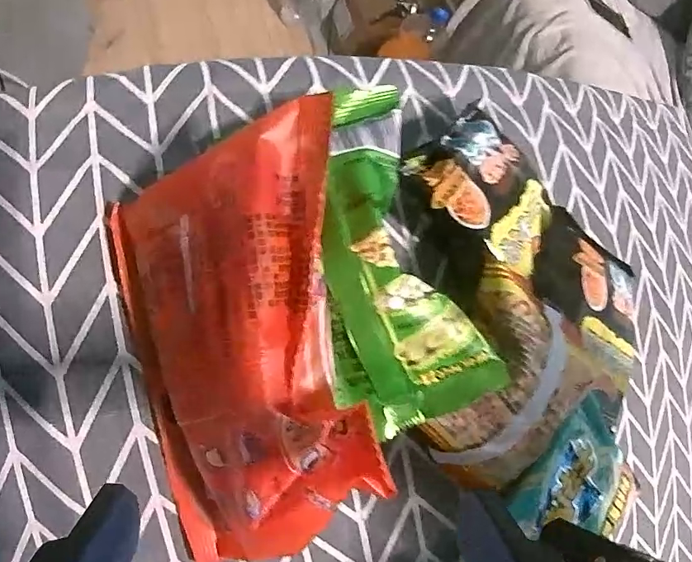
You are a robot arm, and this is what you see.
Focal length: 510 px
What distance is the spot at (636, 133) from the camera at in meters? 0.351
Depth order question: does the spot at (201, 212) come after the spot at (630, 446) going away from the camera? Return a boolean. false
need distance the spot at (489, 156) to the spot at (630, 446)
Report lengths in meters. 0.205
Which of the spot at (270, 543) and the spot at (391, 504) is at the greater distance from the camera? spot at (391, 504)
how far away is the spot at (391, 504) from the spot at (362, 342)
Report lengths in meters. 0.088
how far is the spot at (636, 133) from the spot at (201, 212) in real life
Report lengths in meters. 0.356
What's the range from the camera to the spot at (362, 342) in meters? 0.175
The spot at (489, 156) is how far from the camera in meters? 0.240
